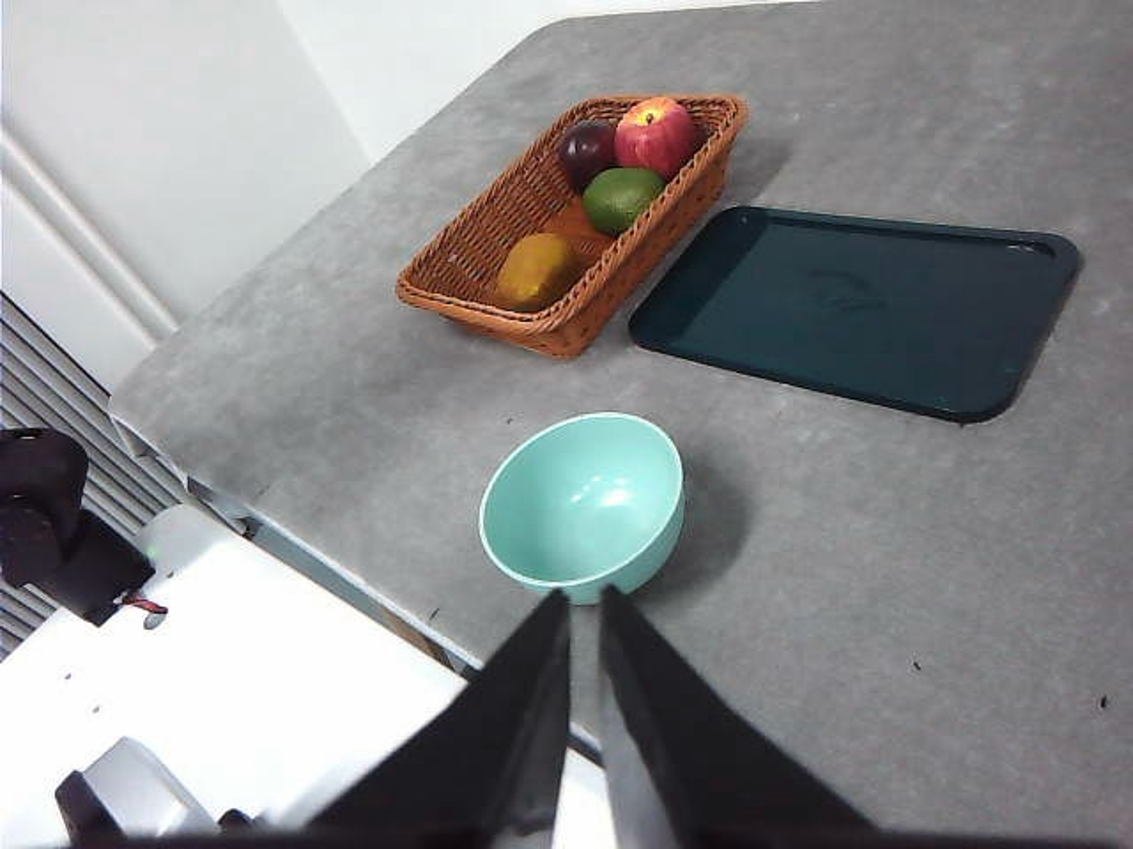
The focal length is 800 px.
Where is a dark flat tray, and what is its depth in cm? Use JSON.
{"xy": [857, 310], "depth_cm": 53.8}
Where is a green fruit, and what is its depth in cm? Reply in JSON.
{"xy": [622, 198], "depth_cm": 63.6}
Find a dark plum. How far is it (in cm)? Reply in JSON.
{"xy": [586, 154], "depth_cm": 69.2}
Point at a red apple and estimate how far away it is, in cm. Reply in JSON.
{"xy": [655, 133], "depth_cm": 64.8}
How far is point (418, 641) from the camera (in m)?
0.501
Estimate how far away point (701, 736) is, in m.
0.080
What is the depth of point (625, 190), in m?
0.637
